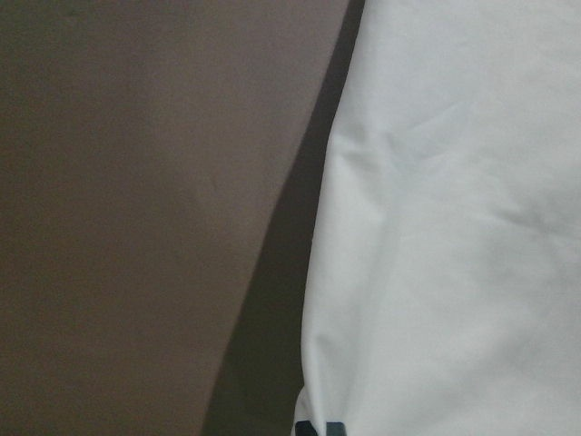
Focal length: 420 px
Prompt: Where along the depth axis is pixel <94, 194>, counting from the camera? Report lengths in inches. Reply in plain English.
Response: About 8.0 inches from the camera.

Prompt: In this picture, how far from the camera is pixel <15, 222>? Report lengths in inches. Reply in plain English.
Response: 7.8 inches, roughly.

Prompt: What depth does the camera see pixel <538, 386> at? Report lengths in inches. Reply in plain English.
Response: Around 8.6 inches.

